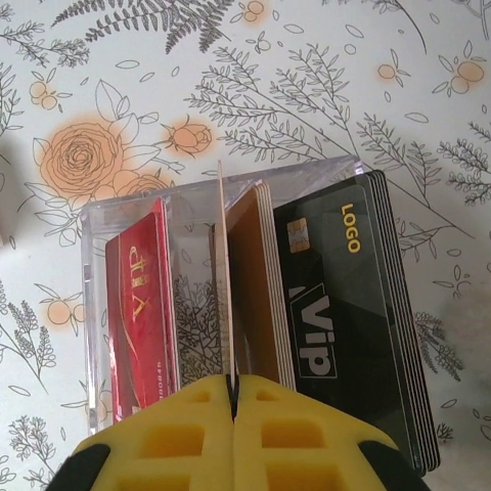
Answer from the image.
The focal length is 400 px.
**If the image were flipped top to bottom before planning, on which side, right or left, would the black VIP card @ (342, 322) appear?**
right

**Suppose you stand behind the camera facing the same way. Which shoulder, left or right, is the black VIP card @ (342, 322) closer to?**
right

